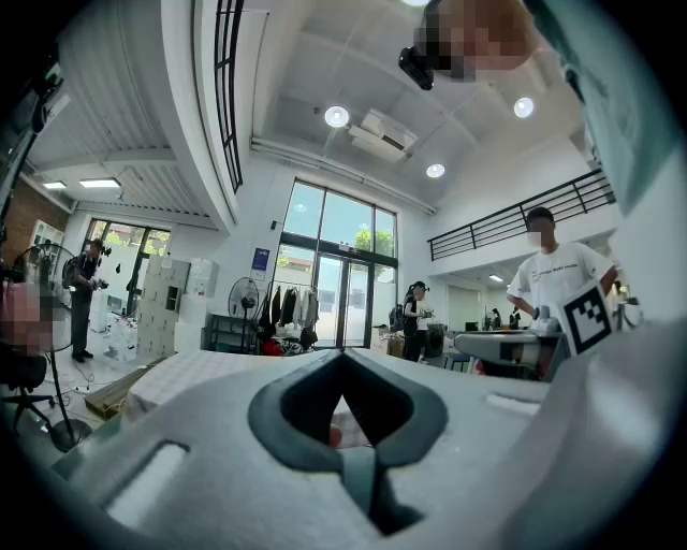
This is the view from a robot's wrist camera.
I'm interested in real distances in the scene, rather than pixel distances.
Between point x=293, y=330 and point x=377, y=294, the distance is 236 cm.
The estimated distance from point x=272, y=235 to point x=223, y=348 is 232 cm.
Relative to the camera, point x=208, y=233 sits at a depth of 265 cm.
